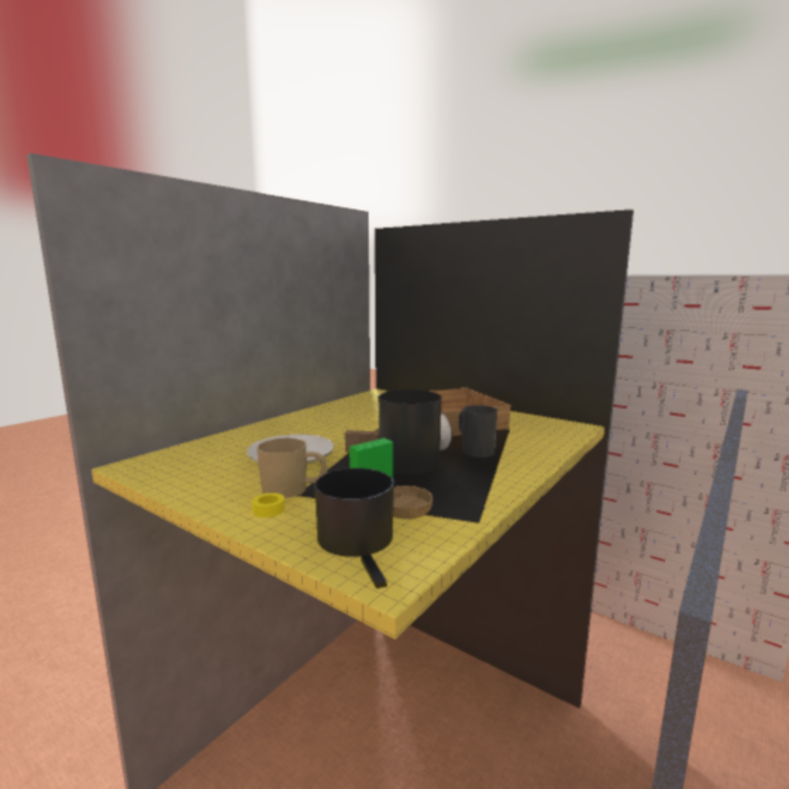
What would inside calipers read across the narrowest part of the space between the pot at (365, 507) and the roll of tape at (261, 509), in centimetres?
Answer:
8.6 centimetres
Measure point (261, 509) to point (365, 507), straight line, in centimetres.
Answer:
20.7 centimetres
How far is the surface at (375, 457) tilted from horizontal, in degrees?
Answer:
90 deg
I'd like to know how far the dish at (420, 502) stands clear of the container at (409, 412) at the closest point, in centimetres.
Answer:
10.2 centimetres
